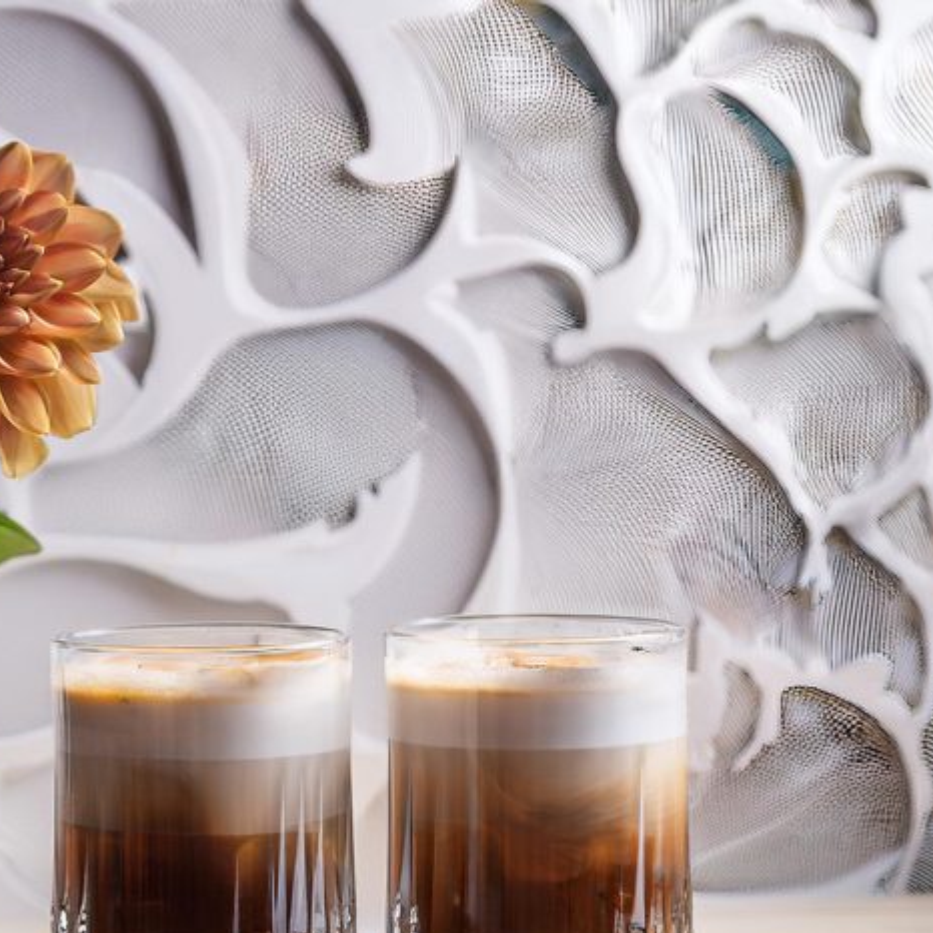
> Estimate the camera's range to the glass rim at (541, 637).
[A] 72.3 cm
[B] 110.1 cm
[C] 167.6 cm
[A] 72.3 cm
> Need to know how long the glass rim at (541, 637) is before moving on.
[A] 13.7 cm
[B] 8.3 cm
[B] 8.3 cm
> Can you estimate how far the coffee drink glass at (203, 821) is from the glass rim at (541, 637)?
[A] 8.4 cm
[B] 17.7 cm
[C] 5.7 cm
[D] 12.2 cm
[D] 12.2 cm
